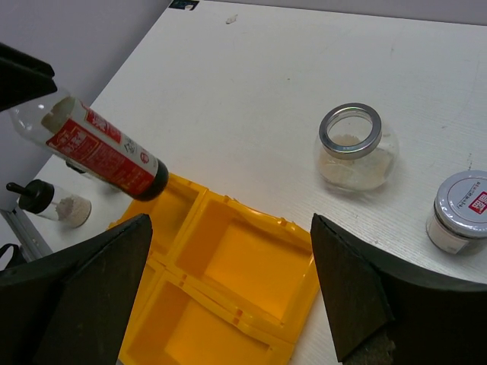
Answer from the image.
| the red-labelled bottle at [99, 153] axial distance ahead of gripper | 15 centimetres |
| sideways move to the red-labelled bottle at [99, 153] | 16 centimetres to the left |
